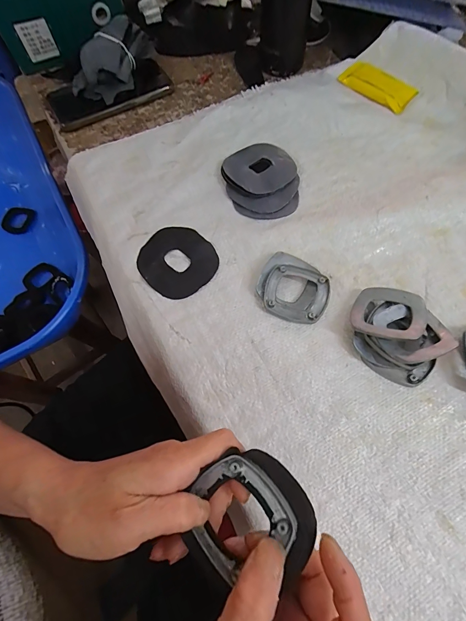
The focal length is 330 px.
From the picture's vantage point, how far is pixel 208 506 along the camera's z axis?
19.6cm

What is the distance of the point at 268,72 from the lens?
481mm

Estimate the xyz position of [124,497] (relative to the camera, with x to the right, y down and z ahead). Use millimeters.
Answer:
(-58, 99, 173)

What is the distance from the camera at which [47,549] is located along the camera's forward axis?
248 mm

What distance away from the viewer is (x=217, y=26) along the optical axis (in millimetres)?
518

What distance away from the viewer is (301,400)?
28.9 centimetres

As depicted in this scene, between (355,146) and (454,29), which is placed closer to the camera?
(355,146)

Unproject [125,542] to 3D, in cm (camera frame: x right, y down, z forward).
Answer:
(-5.5, 12.0, 16.8)

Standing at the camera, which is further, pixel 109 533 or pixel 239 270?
pixel 239 270

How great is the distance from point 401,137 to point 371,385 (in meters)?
0.325

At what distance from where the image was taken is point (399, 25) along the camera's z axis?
44.9cm

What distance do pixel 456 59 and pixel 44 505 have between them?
25.22 inches

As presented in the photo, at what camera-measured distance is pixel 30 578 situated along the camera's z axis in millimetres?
223

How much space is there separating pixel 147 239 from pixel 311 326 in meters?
0.198

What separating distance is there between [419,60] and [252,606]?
617 millimetres

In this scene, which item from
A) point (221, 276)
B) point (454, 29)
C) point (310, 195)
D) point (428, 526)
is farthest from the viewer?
point (454, 29)

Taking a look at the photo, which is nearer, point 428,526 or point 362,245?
point 428,526

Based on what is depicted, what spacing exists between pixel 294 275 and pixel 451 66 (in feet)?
1.236

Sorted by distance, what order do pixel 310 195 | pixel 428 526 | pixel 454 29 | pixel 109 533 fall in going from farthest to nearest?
pixel 454 29
pixel 310 195
pixel 428 526
pixel 109 533

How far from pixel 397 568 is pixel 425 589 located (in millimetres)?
21

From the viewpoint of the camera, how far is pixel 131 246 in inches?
14.02

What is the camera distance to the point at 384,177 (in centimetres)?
39.1

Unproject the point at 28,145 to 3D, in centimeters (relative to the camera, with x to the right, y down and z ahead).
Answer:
(-42.8, -34.6, 68.3)
